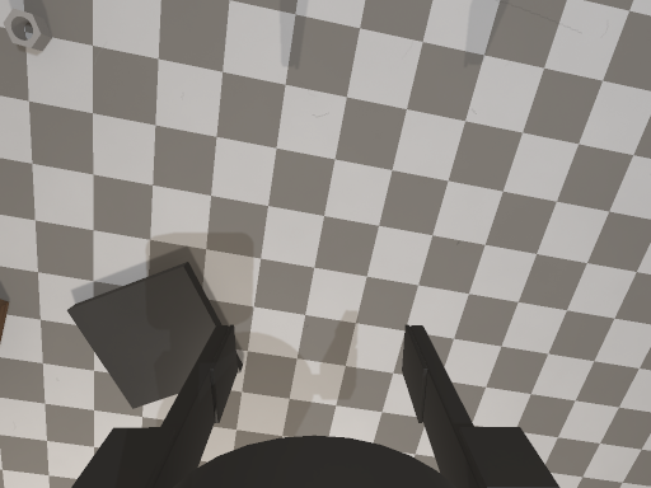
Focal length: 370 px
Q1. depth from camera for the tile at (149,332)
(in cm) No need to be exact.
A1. 24 centimeters

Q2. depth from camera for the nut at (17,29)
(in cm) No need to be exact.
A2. 19 centimeters

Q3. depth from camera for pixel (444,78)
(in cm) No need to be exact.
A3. 20 centimeters

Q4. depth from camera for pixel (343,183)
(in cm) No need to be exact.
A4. 22 centimeters

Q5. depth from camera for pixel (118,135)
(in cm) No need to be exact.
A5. 21 centimeters

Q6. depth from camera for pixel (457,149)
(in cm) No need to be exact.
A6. 21 centimeters

